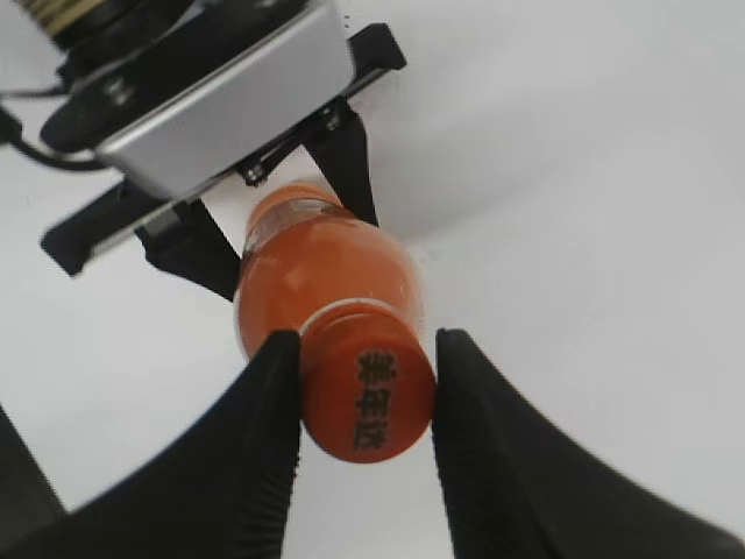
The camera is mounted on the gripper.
[INFO] remaining gripper advance to the bottle @ 324,276 (mm): 29
[INFO] delta to the orange cap @ 366,377 (gripper frame) (mm): 1 to the left; 8 up; 11 back
[INFO] the bottle @ 324,276 up/down offset (gripper frame) (mm): 10 up
[INFO] the bottle @ 324,276 left-right relation to gripper: left
